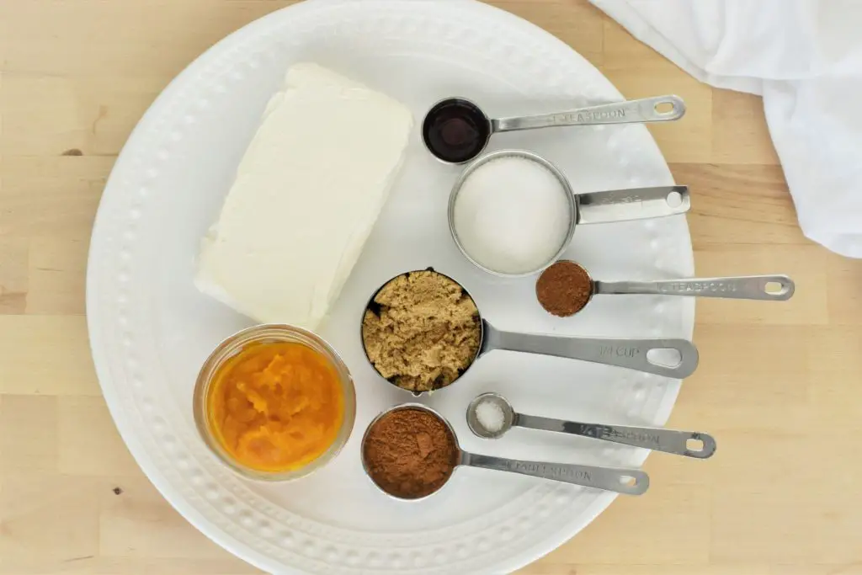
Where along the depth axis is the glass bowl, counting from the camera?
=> About 41.5 cm
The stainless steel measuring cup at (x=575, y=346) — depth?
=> About 41.4 cm
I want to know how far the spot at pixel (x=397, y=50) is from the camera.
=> About 44.2 cm
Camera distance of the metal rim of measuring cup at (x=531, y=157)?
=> About 42.8 cm
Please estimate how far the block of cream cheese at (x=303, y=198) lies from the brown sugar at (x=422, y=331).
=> About 8.1 cm
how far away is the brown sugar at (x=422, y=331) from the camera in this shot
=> About 41.6 cm
